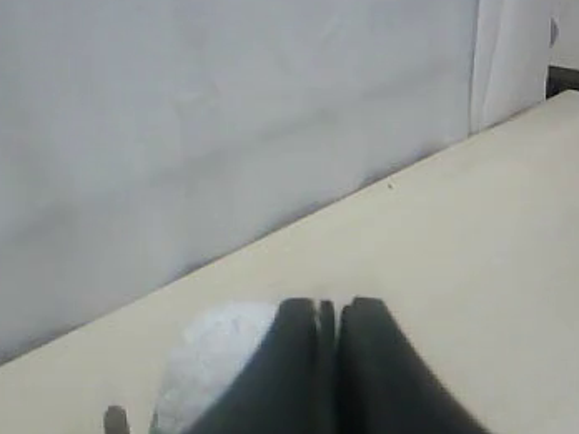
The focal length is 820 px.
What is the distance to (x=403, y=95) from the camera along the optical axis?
1.007m

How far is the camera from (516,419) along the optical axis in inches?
24.93

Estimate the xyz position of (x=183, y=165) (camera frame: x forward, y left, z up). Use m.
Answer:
(0.832, 0.106, 0.052)

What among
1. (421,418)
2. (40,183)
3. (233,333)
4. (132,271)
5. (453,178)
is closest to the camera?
(421,418)

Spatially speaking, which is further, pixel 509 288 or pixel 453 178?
pixel 453 178

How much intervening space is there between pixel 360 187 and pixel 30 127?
42.9cm

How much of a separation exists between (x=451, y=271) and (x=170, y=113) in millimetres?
323

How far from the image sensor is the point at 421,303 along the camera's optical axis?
0.789 metres

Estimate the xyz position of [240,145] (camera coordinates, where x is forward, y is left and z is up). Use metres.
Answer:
(0.869, 0.052, 0.076)

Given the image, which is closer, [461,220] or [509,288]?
[509,288]

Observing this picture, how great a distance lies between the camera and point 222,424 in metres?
0.081

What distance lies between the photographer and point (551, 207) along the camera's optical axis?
0.925m

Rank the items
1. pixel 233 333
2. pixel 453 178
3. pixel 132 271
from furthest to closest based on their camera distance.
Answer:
pixel 453 178 → pixel 132 271 → pixel 233 333

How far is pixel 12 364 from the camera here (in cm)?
78.5

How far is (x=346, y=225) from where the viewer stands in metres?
0.947

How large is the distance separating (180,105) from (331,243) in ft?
0.766

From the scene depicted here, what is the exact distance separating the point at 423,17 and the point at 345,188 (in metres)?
0.230

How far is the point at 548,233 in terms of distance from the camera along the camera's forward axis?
2.865 feet

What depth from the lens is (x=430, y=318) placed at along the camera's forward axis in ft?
2.511

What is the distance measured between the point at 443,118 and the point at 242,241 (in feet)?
1.117

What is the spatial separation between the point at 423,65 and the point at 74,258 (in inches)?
19.18

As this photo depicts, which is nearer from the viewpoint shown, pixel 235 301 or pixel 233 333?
pixel 233 333

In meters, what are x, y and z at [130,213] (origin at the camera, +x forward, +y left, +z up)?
(0.812, 0.154, 0.004)
